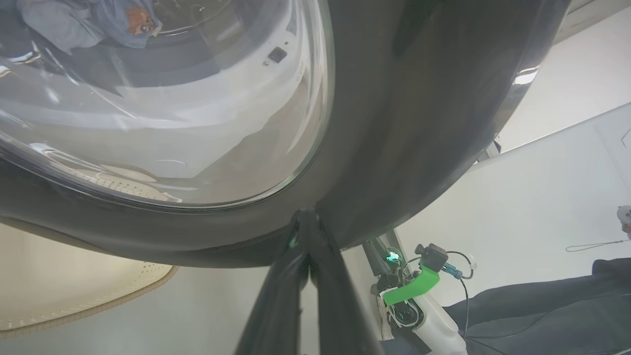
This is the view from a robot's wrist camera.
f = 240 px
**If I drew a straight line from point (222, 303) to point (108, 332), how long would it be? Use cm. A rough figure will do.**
approx 23 cm

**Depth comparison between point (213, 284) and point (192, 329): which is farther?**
Point (213, 284) sits farther back.

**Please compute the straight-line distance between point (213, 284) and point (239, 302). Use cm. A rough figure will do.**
Estimated: 9 cm.

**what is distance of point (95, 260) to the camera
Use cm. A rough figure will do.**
Somewhere near 46 cm.

